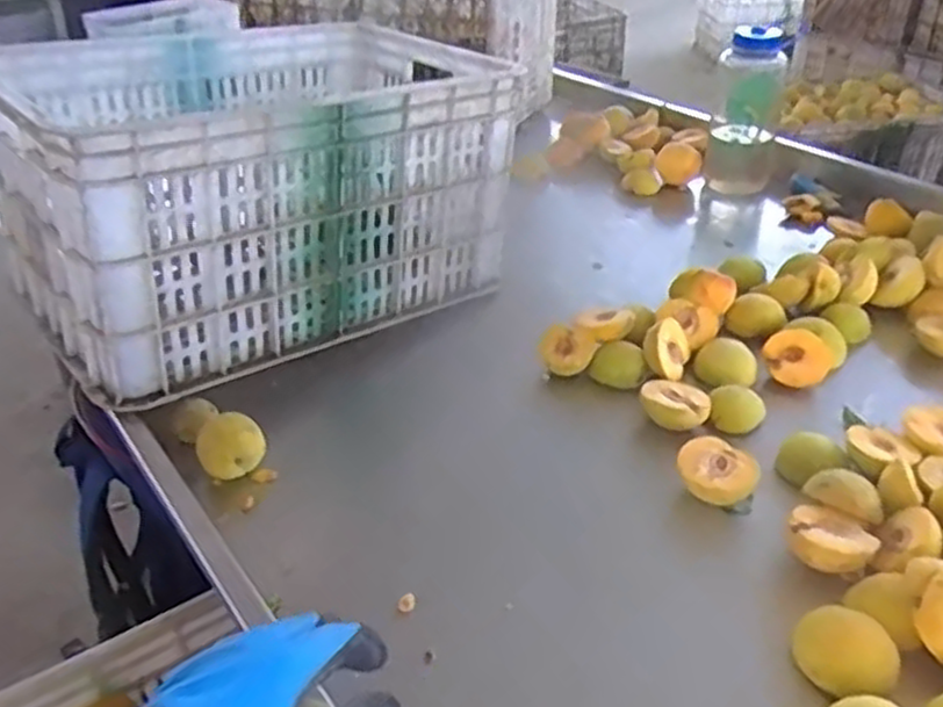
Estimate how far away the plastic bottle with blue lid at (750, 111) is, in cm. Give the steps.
Edge pixels: (758, 26), (735, 197)
Physical size ≈ 26.7 cm
Size in the image = √((758 − 735)² + (197 − 26)²) = 173 px
Focal length ≈ 840 px
Distance from the camera = focal length × physical size ÷ size in the image = 840 × 26.7 ÷ 173 = 129.6 cm
